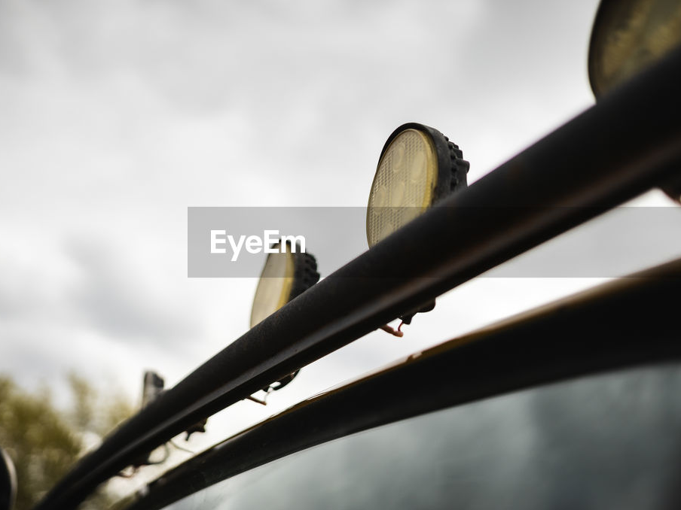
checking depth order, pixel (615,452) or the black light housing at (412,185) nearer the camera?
pixel (615,452)
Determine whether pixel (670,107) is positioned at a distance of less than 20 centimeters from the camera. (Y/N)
N
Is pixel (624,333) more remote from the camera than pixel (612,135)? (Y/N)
Y
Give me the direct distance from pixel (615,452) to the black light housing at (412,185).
19.5 centimeters
